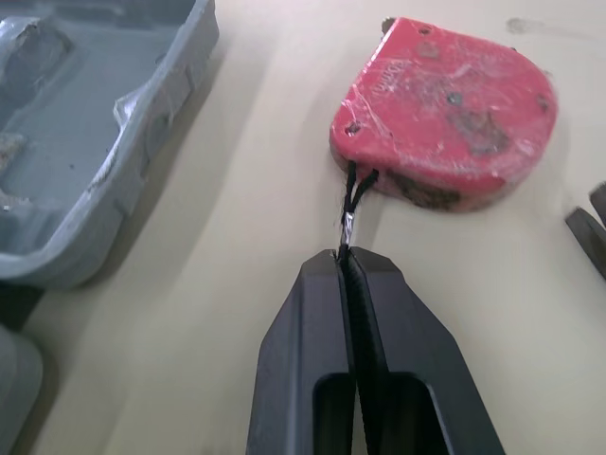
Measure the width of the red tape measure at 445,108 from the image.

2.3in

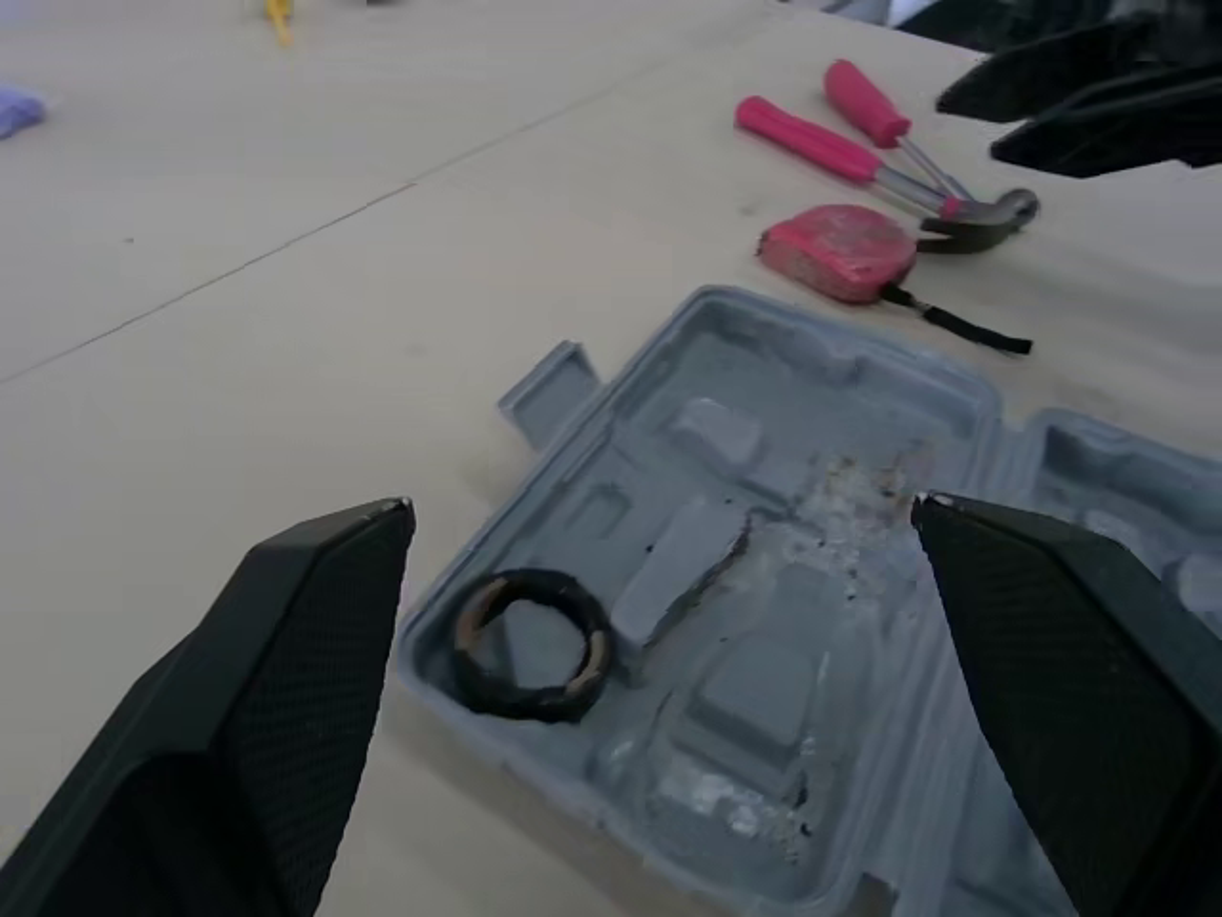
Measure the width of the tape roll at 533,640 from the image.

1.6in

